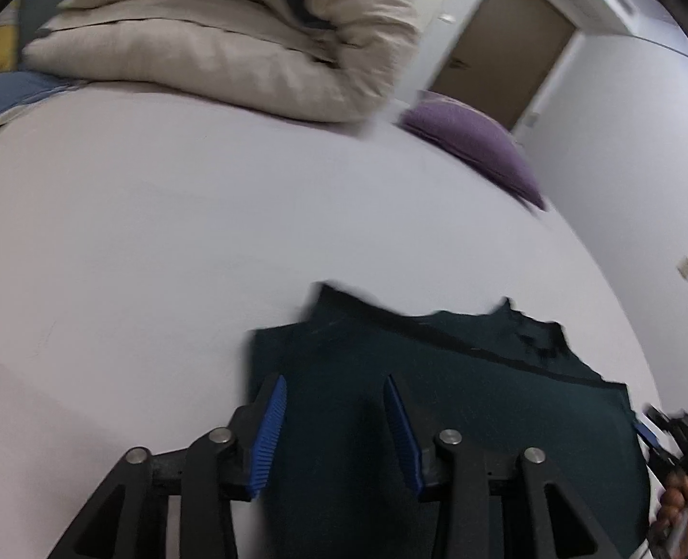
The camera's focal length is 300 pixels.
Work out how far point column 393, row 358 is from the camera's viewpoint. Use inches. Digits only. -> 5.8
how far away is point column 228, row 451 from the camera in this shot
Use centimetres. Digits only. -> 6.5
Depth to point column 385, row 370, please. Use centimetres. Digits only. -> 14.0
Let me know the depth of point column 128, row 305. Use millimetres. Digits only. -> 127
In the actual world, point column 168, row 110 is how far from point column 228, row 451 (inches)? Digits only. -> 16.0
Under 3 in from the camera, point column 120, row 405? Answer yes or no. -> no
